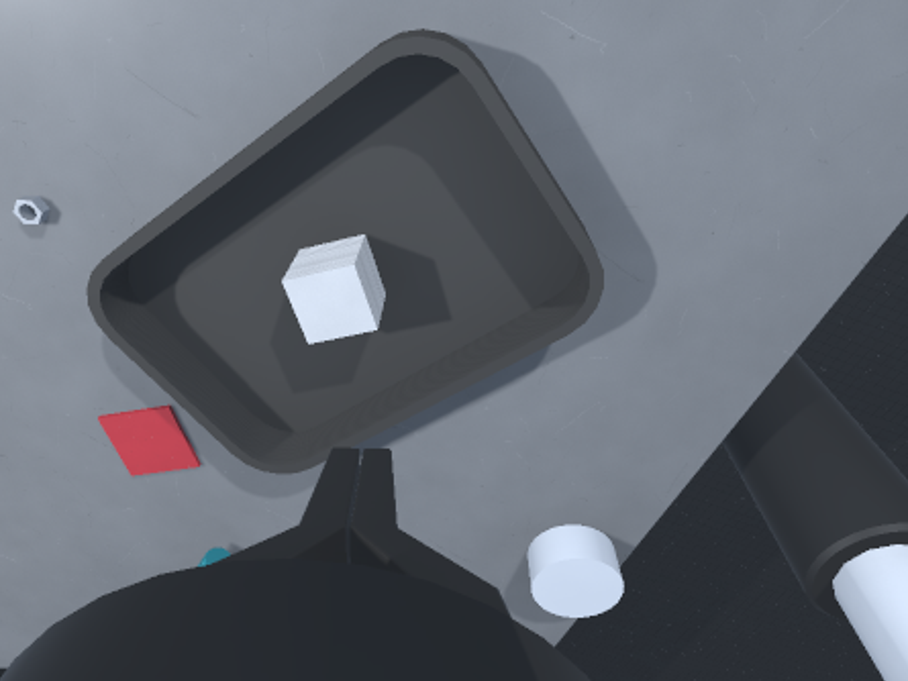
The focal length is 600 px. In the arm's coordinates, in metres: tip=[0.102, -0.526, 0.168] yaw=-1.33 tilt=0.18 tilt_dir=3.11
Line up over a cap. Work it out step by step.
Cap: at (574, 571)
Going straight down, the gripper lands at: (420, 176)
Error right in the picture ≈ 0.101 m
Error up in the picture ≈ -0.238 m
Picture right, in the arm's axes = (cos(yaw), sin(yaw)) = (cos(-1.33), sin(-1.33)) = (0.238, -0.971)
Picture up, in the arm's axes = (-sin(yaw), cos(yaw)) = (0.971, 0.238)
Move = error right × picture right + error up × picture up = 0.101 × (0.238, -0.971) + (-0.238) × (0.971, 0.238) = (-0.207, -0.155) m
Goal = tip + move = (0.102, -0.526) + (-0.207, -0.155) = (-0.105, -0.681) m
Distance to move = √((-0.207)² + (-0.155)²) = 0.259 m
Lined up before the move (within 0.02 m)? 0.259 ≥ 0.02, so no
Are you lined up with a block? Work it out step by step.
Block: at (335, 290)
Going straight down, the gripper lands at: (420, 176)
Error right in the picture ≈ -0.035 m
Error up in the picture ≈ -0.044 m
Picture right, in the arm's axes = (cos(yaw), sin(yaw)) = (cos(-1.33), sin(-1.33)) = (0.238, -0.971)
Picture up, in the arm's axes = (-sin(yaw), cos(yaw)) = (0.971, 0.238)
Move = error right × picture right + error up × picture up = -0.035 × (0.238, -0.971) + (-0.044) × (0.971, 0.238) = (-0.051, 0.024) m
Goal = tip + move = (0.102, -0.526) + (-0.051, 0.024) = (0.051, -0.502) m
Distance to move = √((-0.051)² + 0.024²) = 0.056 m
Lined up (within 0.02 m)? 0.056 ≥ 0.02, so no
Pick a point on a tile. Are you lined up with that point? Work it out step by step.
Tile: at (149, 441)
Going straight down, the gripper lands at: (420, 176)
Error right in the picture ≈ -0.162 m
Error up in the picture ≈ -0.175 m
Picture right, in the arm's axes = (cos(yaw), sin(yaw)) = (cos(-1.33), sin(-1.33)) = (0.238, -0.971)
Picture up, in the arm's axes = (-sin(yaw), cos(yaw)) = (0.971, 0.238)
Move = error right × picture right + error up × picture up = -0.162 × (0.238, -0.971) + (-0.175) × (0.971, 0.238) = (-0.208, 0.116) m
Goal = tip + move = (0.102, -0.526) + (-0.208, 0.116) = (-0.106, -0.410) m
Distance to move = √((-0.208)² + 0.116²) = 0.238 m
Lined up (within 0.02 m)? 0.238 ≥ 0.02, so no
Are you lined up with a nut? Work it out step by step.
Nut: at (27, 213)
Going straight down, the gripper lands at: (420, 176)
Error right in the picture ≈ -0.198 m
Error up in the picture ≈ -0.028 m
Picture right, in the arm's axes = (cos(yaw), sin(yaw)) = (cos(-1.33), sin(-1.33)) = (0.238, -0.971)
Picture up, in the arm's axes = (-sin(yaw), cos(yaw)) = (0.971, 0.238)
Move = error right × picture right + error up × picture up = -0.198 × (0.238, -0.971) + (-0.028) × (0.971, 0.238) = (-0.074, 0.186) m
Goal = tip + move = (0.102, -0.526) + (-0.074, 0.186) = (0.028, -0.340) m
Distance to move = √((-0.074)² + 0.186²) = 0.200 m
Lined up (within 0.02 m)? 0.200 ≥ 0.02, so no
